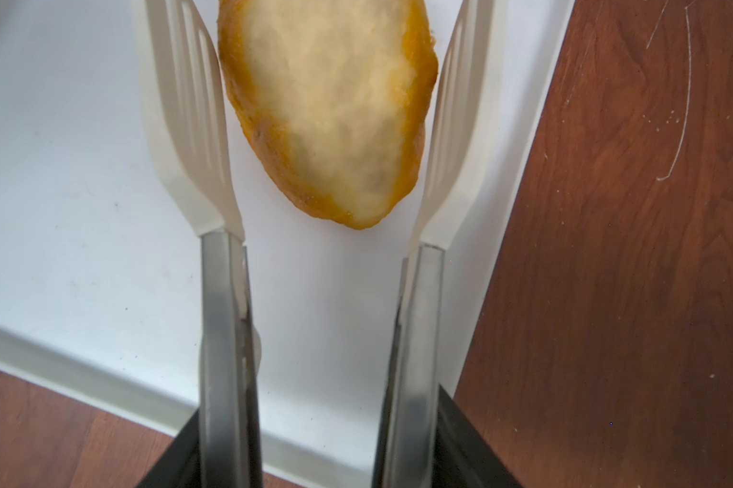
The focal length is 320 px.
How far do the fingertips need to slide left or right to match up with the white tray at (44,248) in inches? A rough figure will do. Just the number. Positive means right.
-5
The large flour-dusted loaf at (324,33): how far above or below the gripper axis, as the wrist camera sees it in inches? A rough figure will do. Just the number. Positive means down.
-4
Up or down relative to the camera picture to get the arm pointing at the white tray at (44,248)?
up
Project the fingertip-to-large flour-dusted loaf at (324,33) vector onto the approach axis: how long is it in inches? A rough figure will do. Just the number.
2
